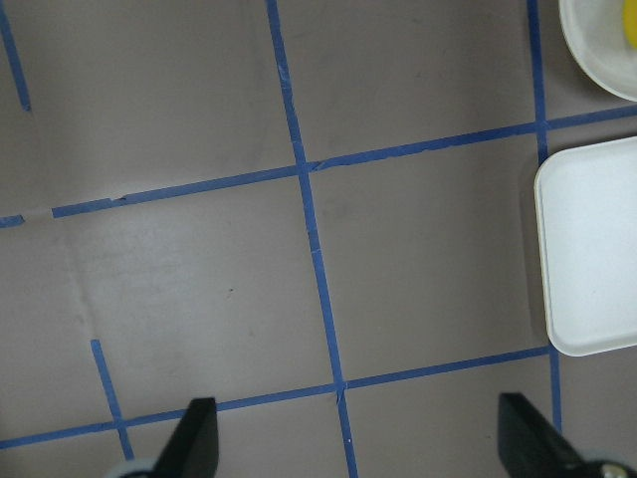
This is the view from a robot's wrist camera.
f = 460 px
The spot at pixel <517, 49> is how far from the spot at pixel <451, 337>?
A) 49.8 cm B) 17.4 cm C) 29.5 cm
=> C) 29.5 cm
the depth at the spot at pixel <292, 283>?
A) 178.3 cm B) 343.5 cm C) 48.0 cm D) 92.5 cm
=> C) 48.0 cm
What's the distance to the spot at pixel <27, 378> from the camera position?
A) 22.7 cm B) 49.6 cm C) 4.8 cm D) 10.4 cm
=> B) 49.6 cm
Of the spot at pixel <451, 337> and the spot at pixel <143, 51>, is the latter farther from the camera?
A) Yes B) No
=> B) No
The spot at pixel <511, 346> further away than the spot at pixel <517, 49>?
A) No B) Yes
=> B) Yes
